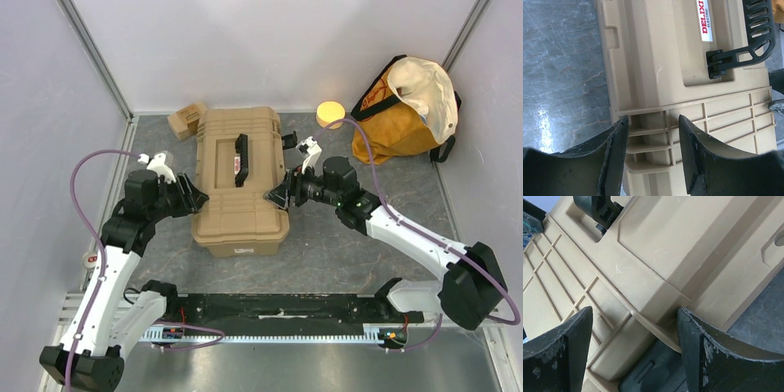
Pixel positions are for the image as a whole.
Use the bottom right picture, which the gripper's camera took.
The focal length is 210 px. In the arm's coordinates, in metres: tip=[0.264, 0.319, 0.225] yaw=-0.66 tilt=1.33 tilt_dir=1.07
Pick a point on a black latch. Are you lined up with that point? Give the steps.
Black latch: pixel (651, 383)
Spot straight below the gripper: (633, 311)
Offset right in the image ≈ 0.008 m
Offset up in the image ≈ -0.047 m
Image right, in the arm's axes = (cos(yaw), sin(yaw)) = (cos(-0.66), sin(-0.66)) = (0.790, -0.613)
Image up, in the arm's axes = (-sin(yaw), cos(yaw)) = (0.613, 0.790)
Move = offset right × image right + offset up × image up = 0.008 × (0.790, -0.613) + (-0.047) × (0.613, 0.790) = (-0.022, -0.042) m
New position = tip + move = (0.264, 0.319) + (-0.022, -0.042) = (0.242, 0.277) m
Length of the move = √((-0.022)² + (-0.042)²) = 0.047 m
Lined up (within 0.02 m)? 0.047 ≥ 0.02, so no
